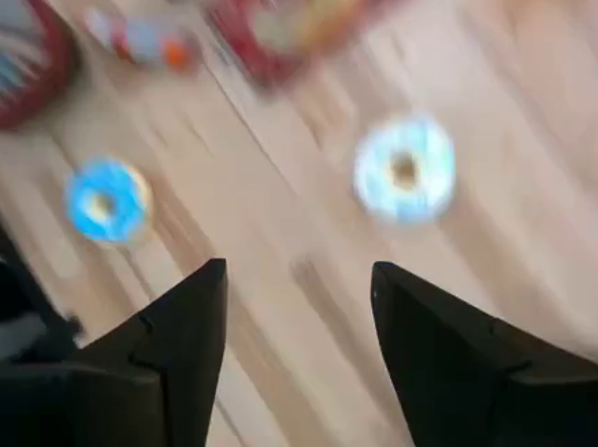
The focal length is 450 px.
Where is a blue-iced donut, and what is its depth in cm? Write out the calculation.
Position in the image: (405, 159)
Edge pixels: (405, 118), (405, 222)
Apparent size = 222 - 118 = 104 px
Actual size ≈ 8.4 cm
Distance from the camera = focal length × actual size / apparent size = 450 × 8.4 / 104 = 36.3 cm
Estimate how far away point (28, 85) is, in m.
0.379
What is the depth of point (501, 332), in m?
0.069
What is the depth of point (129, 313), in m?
0.446
